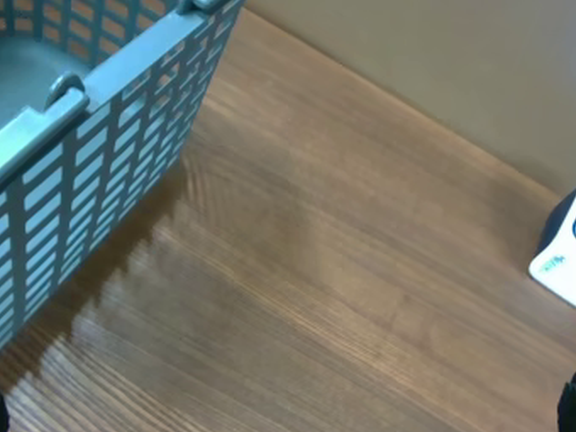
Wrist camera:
- how far away is the surface at [376, 266] from the camera in this shot
I need it in cm. Leave out the unit.
= 57.3
- Work out how far the surface at [315, 343] is from the surface at [376, 266]. I need it in cm. Leave out the unit.
= 11.6
- The surface at [537, 72] is how far from the camera in cm? Leave out the unit.
= 64.4
- Is the surface at [304, 165] set back farther from the camera than the surface at [307, 358]? Reply YES or NO.
= YES
- Quick check: how far is the surface at [24, 134] from the surface at [304, 165] in cm? Leave out the unit.
= 44.1
